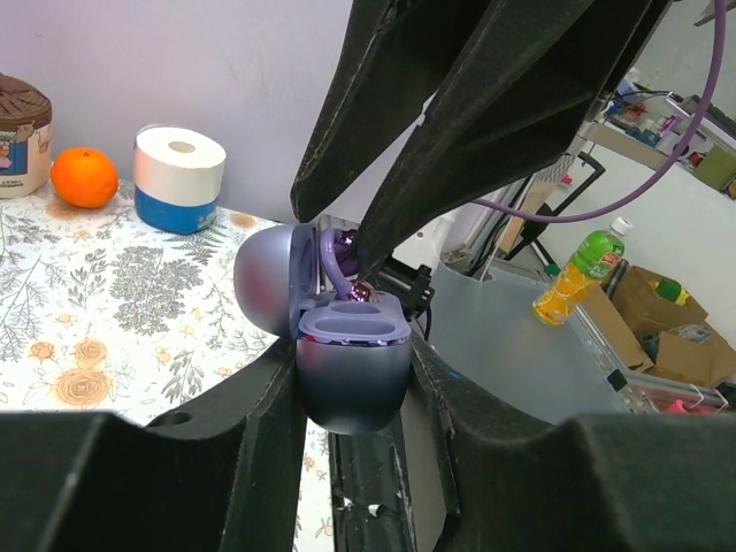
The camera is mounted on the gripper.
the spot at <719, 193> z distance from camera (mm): 2034
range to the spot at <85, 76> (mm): 623
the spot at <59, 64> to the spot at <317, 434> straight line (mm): 603
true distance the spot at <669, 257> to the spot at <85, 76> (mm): 2444
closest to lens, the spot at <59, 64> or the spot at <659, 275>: spot at <59, 64>
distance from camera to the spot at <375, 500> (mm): 431
